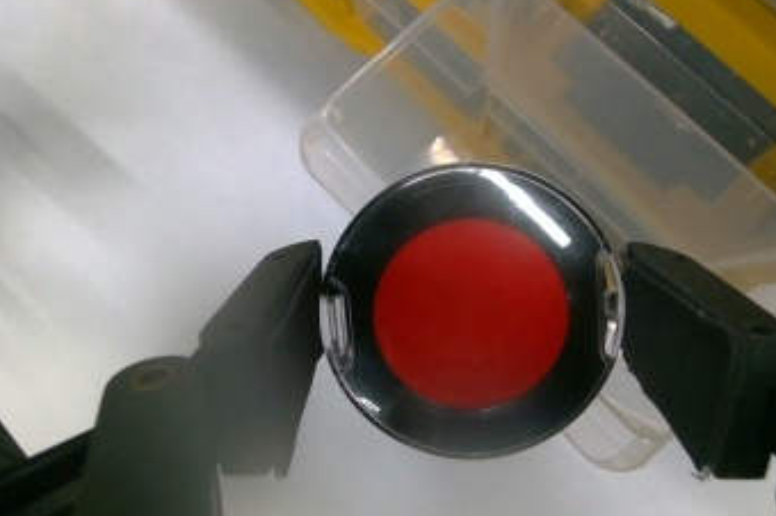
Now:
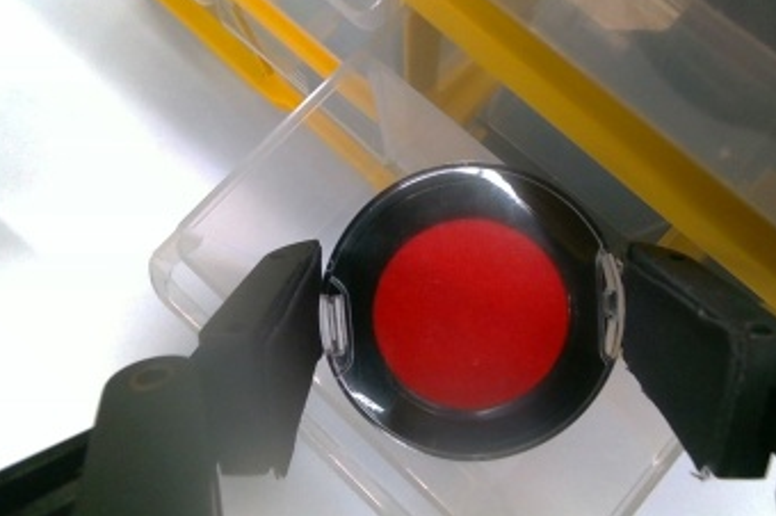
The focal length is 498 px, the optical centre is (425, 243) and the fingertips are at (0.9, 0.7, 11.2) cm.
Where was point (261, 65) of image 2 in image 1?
[343, 4]
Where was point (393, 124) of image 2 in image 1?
[495, 49]
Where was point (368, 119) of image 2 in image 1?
[462, 53]
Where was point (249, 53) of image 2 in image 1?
out of view
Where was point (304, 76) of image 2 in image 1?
[398, 9]
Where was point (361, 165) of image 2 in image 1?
[436, 108]
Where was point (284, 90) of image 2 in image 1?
[364, 31]
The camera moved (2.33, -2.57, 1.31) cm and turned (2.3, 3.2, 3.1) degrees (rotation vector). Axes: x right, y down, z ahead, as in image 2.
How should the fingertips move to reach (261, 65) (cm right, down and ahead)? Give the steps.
Same point in image 1: (343, 4)
Lens distortion: small
Without the rotation = (343, 4) rotated by (-2.3, -3.2, -3.1) degrees = (304, 31)
Parallax in x = 304 - 261 = 43 px
Pixels from centre = 304 - 425 = -121 px
Depth = (focal length × move right - pixels from centre × move ahead) / parallax = (498 × 2.33 - (-121) × 1.31) / 43 = (1160.34 - (-158.51)) / 43 = 1318.85 / 43 = 30.7 cm
Right of the camera ≈ -10.2 cm
Down from the camera ≈ -11.1 cm
Offset = (right, down, depth) - fingertips = (-10.2, -11.1, 30.7) - (0.9, 0.7, 11.2) = (-11.1, -11.8, 19.5) cm
Between the fingers? no
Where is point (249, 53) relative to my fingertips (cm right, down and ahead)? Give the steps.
Same point in image 1: out of view, so can't triangulate
Depth ≈ 31.5 cm
Right of the camera = (x - centre x) × depth / focal length = (249 - 425) × 31.5 / 498 = -11.1 cm
Down from the camera = (y - centre y) × depth / focal length = (53 - 243) × 31.5 / 498 = -12.0 cm
Offset = (right, down, depth) - fingertips = (-11.1, -12.0, 31.5) - (0.9, 0.7, 11.2) = (-12.0, -12.7, 20.3) cm
Between the fingers? no
